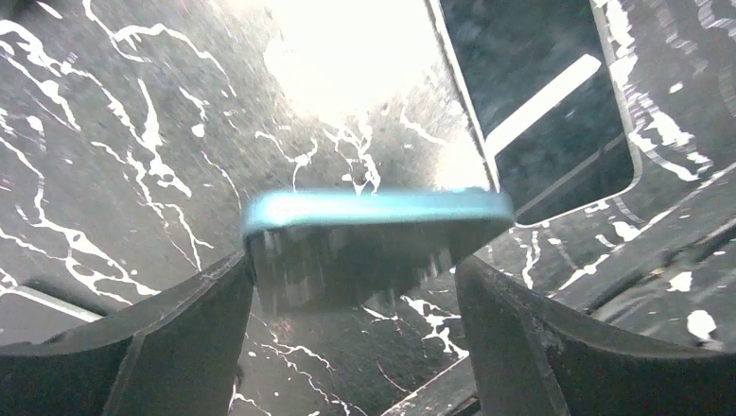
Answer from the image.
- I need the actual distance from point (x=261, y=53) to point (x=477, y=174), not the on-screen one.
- 13.0 cm
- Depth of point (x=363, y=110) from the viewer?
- 21.6 cm
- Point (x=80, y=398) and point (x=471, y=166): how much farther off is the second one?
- 16.6 cm
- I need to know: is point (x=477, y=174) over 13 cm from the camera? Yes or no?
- Yes
